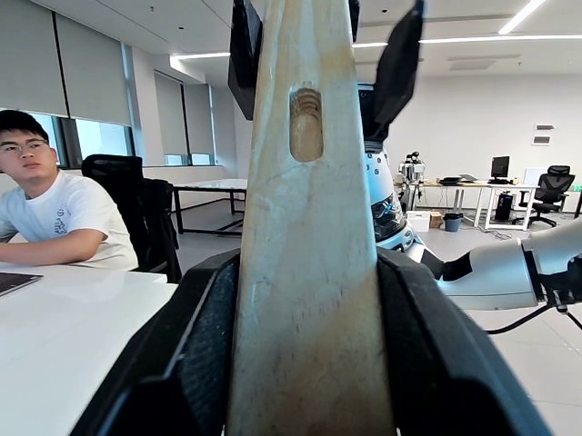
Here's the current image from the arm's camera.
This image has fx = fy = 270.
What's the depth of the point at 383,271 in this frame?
7.3 cm.
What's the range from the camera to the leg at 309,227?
7.9 cm.
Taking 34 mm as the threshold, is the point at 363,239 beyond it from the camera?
Yes.
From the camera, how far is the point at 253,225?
8.0 cm.
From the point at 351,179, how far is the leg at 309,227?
2.0 cm.
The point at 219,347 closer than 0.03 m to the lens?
No.
